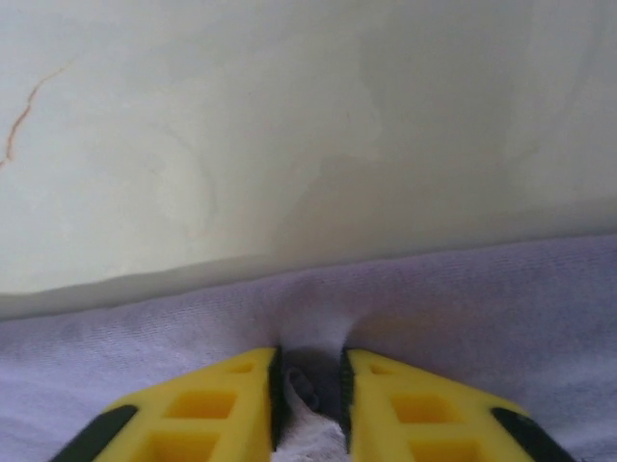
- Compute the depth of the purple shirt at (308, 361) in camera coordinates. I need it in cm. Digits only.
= 9.1
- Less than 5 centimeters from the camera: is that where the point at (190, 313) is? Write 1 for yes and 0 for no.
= 0
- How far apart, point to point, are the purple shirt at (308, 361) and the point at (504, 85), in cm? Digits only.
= 7.1
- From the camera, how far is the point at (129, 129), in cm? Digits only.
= 8.8
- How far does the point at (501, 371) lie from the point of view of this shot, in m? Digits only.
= 0.083
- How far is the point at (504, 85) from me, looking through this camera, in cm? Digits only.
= 6.4
